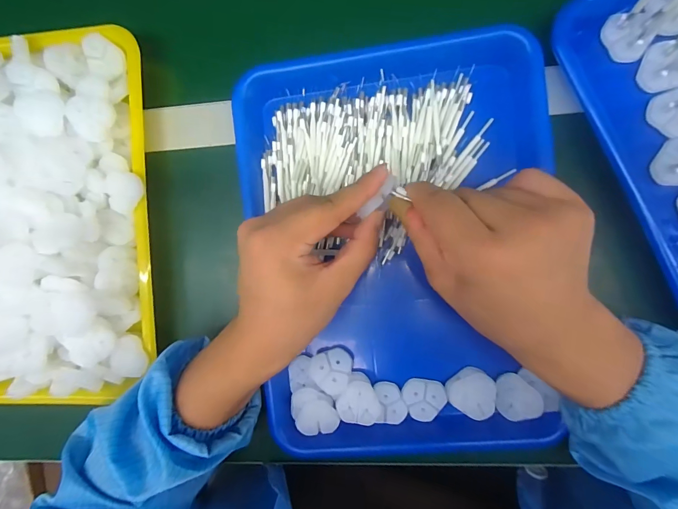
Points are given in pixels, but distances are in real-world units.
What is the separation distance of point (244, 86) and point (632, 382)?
1.134 feet

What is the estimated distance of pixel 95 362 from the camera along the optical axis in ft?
1.044

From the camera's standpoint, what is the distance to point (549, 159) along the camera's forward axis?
28.1 centimetres

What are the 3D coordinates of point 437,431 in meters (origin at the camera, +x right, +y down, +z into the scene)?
(0.086, 0.154, 0.319)

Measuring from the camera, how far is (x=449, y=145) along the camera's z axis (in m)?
0.308

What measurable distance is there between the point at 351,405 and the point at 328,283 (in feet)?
0.437

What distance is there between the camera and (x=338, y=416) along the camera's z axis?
0.315 metres

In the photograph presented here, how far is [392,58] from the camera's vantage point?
30.6cm

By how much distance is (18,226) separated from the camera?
0.300m

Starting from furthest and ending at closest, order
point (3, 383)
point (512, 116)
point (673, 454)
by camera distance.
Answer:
point (3, 383), point (512, 116), point (673, 454)

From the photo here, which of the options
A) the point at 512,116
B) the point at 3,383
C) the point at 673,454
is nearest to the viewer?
the point at 673,454

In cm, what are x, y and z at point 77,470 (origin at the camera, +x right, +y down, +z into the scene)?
(-20.2, 16.7, 28.3)

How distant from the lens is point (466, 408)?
303 millimetres

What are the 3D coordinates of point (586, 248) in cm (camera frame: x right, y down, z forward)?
(14.4, -0.3, 21.4)

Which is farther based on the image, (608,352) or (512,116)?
(512,116)

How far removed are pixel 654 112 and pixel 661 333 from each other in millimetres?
173

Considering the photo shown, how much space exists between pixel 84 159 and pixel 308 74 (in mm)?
203

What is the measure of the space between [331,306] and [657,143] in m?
0.292

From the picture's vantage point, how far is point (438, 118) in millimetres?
301

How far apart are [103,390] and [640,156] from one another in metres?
0.500

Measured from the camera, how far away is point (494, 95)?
302mm

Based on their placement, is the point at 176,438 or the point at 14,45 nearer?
the point at 176,438

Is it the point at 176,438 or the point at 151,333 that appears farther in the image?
the point at 151,333
